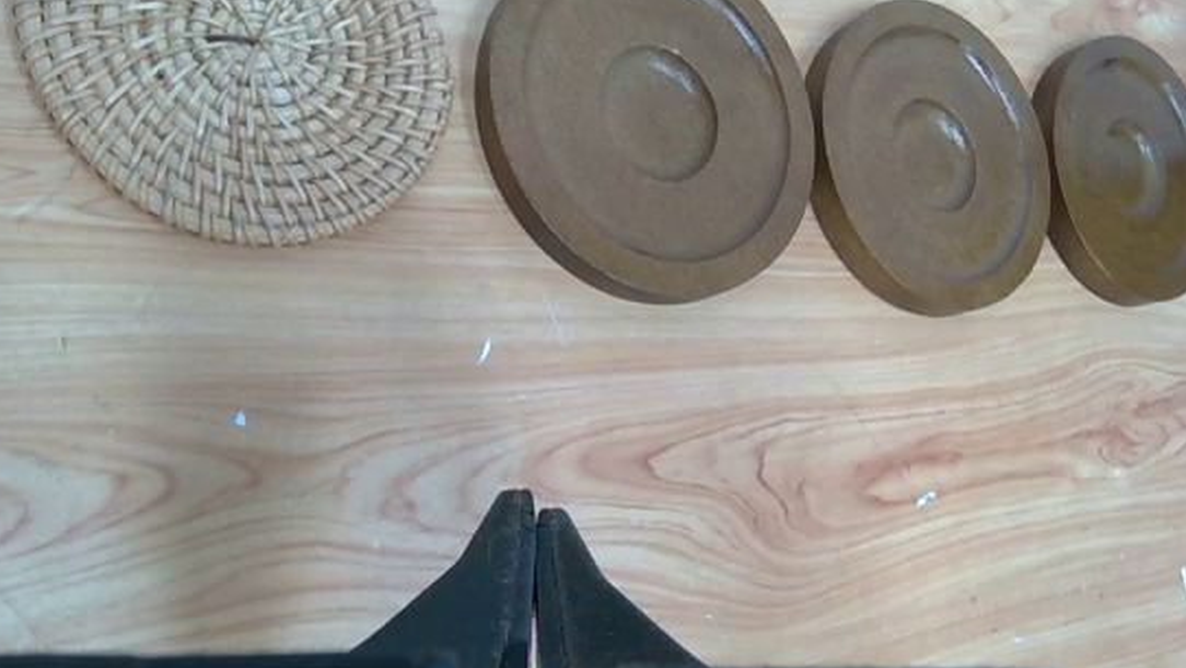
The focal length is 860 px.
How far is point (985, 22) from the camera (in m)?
0.325
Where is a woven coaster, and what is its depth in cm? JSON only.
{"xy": [230, 40], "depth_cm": 20.2}
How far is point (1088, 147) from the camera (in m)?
0.331
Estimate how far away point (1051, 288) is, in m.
0.328
